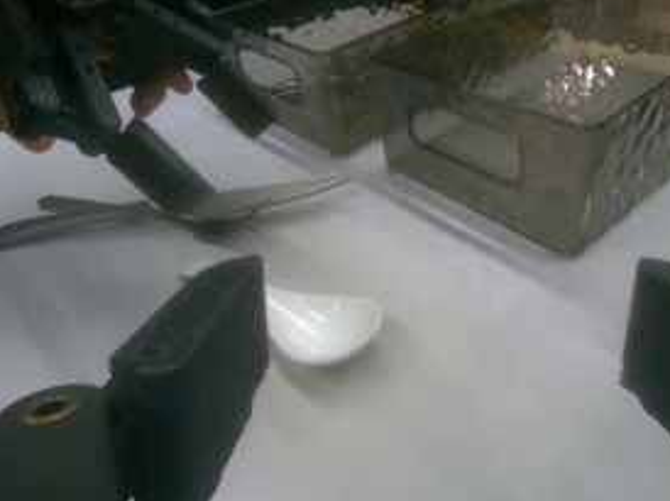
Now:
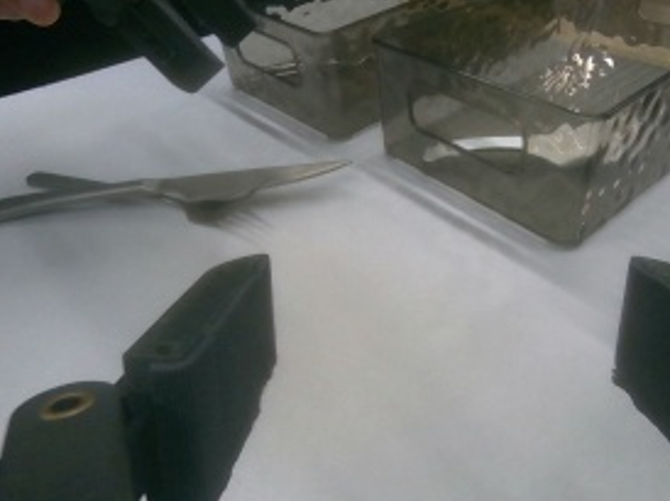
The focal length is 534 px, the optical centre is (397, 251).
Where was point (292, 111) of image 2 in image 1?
[295, 129]
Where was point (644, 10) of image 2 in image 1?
[641, 19]
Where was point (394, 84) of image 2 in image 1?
[394, 100]
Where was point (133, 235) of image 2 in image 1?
[141, 255]
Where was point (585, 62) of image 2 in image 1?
[585, 72]
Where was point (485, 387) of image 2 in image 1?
[488, 398]
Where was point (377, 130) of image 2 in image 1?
[379, 145]
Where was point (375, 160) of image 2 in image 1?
[377, 174]
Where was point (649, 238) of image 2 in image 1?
[650, 245]
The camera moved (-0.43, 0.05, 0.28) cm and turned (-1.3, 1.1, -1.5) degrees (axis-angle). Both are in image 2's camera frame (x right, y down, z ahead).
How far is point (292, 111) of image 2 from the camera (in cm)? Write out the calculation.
In image 1: (295, 129)
Lens distortion: small
Corrected for the turn = (295, 129) rotated by (1.3, -1.1, 1.5) degrees = (287, 113)
Disparity in x = 287 - 292 = -5 px, too small to triangulate
Depth by eye ≈ 39.6 cm
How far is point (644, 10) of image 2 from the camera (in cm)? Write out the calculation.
In image 1: (641, 19)
Lens distortion: small
Corrected for the turn = (641, 19) rotated by (1.3, -1.1, 1.5) degrees = (637, 13)
Disparity in x = 637 - 644 = -7 px, too small to triangulate
Depth by eye ≈ 43.2 cm
